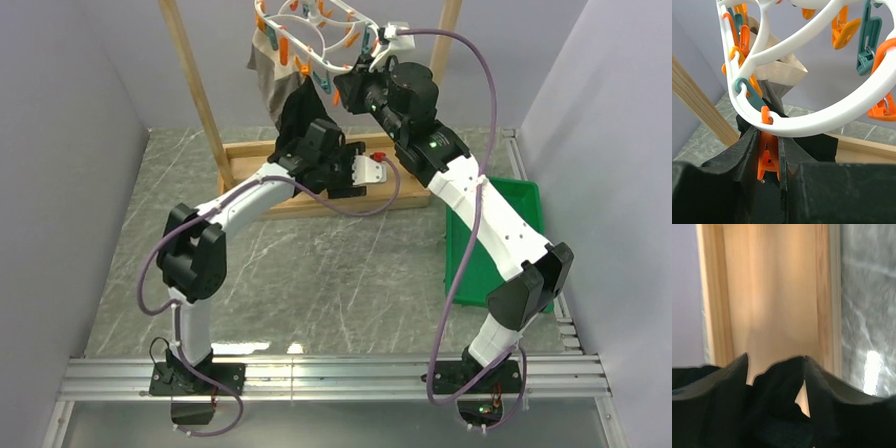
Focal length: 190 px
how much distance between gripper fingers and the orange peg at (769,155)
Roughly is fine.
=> 2 cm.
